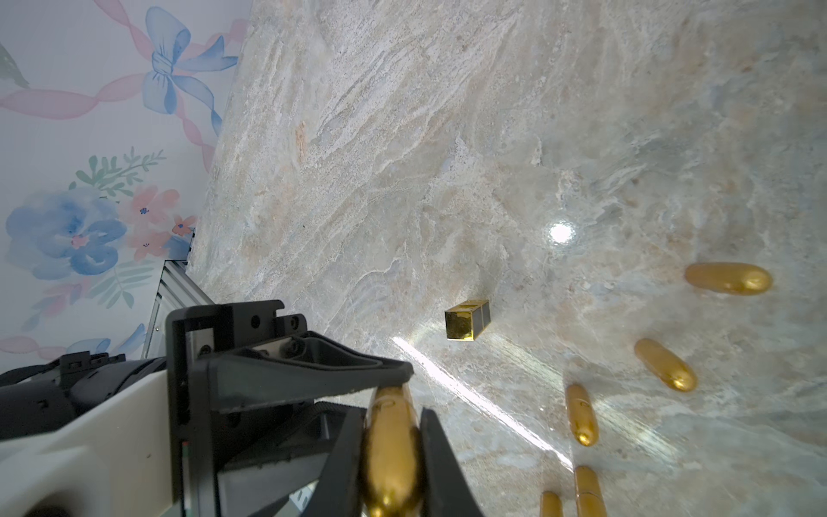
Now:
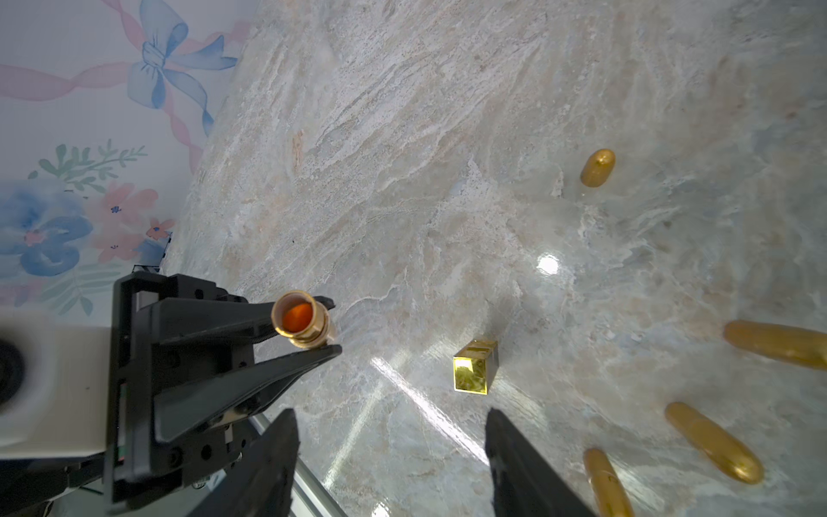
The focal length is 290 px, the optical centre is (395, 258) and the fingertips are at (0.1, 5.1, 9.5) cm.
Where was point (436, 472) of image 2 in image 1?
[441, 416]
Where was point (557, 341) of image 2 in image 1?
[540, 295]
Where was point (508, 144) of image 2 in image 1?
[491, 119]
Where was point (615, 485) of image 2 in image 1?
[586, 408]
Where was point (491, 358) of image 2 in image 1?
[479, 312]
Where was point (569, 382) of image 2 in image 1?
[551, 330]
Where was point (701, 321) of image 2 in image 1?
[666, 266]
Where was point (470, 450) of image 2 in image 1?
[469, 396]
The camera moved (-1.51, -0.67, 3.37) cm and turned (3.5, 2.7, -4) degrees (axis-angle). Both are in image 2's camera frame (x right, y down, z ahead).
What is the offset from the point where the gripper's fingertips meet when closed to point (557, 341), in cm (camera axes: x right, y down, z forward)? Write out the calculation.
Same point in image 1: (540, 295)
Lens distortion: small
Without the rotation = (540, 295) rotated by (-3.5, -2.7, 4) degrees = (521, 322)
Shift in x = 521 - 557 = -36 px
Pixels from centre = 521 - 395 = 126 px
Depth = (focal length · move right - pixels from centre · move ahead) / shift = (290 · (-1.51) - 126 · 3.37) / (-36) = (-437.9 - 424.62) / (-36) = -862.52 / (-36) = 24.0 cm
Right of the camera ≈ 13.5 cm
Down from the camera ≈ 6.4 cm
From the fingertips = (right, down, depth) - fingertips = (13.5, 6.4, 24.0) - (0.1, 5.1, 9.5) = (13.4, 1.3, 14.5) cm
Between the fingers? no
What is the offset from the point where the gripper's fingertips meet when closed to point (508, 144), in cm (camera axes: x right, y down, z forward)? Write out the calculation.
Same point in image 1: (491, 119)
Lens distortion: small
Without the rotation = (491, 119) rotated by (-3.5, -2.7, 4) degrees = (482, 148)
Shift in x = 482 - 508 = -26 px
Pixels from centre = 482 - 395 = 87 px
Depth = (focal length · move right - pixels from centre · move ahead) / shift = (290 · (-1.51) - 87 · 3.37) / (-26) = (-437.9 - 293.19) / (-26) = -731.09 / (-26) = 28.1 cm
Right of the camera ≈ 11.0 cm
Down from the camera ≈ -10.4 cm
From the fingertips = (right, down, depth) - fingertips = (11.0, -10.4, 28.1) - (0.1, 5.1, 9.5) = (10.9, -15.5, 18.6) cm
Between the fingers? no
